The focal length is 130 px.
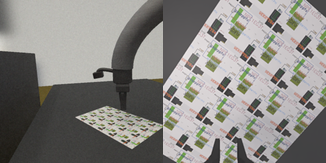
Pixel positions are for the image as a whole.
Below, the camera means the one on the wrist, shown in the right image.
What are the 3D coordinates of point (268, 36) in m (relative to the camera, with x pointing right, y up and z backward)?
(0.031, 0.060, -0.185)

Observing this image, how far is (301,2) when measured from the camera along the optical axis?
18.3 cm

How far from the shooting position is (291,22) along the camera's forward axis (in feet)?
0.612

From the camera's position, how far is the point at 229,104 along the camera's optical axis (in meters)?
0.195

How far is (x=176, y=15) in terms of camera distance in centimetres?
16.2

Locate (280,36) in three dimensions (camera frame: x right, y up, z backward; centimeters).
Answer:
(4.6, 6.1, -18.7)

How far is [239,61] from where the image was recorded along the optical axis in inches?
7.29

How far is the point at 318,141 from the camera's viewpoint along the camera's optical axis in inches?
8.96

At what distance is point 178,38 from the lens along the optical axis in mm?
167

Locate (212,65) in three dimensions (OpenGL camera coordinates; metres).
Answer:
(-0.045, 0.022, -0.181)

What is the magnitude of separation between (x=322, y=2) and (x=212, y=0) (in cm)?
14.2

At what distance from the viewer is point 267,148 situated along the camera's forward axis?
217 millimetres

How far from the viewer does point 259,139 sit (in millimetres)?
212
